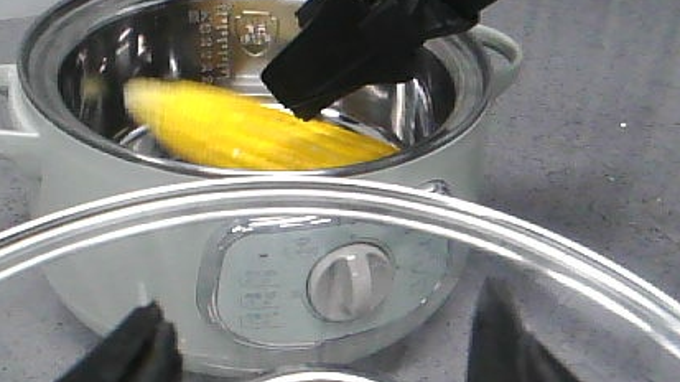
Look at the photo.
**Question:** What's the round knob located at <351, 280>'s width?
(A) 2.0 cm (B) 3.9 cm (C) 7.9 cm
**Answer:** B

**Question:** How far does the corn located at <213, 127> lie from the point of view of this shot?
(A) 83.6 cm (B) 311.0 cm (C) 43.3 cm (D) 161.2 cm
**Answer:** C

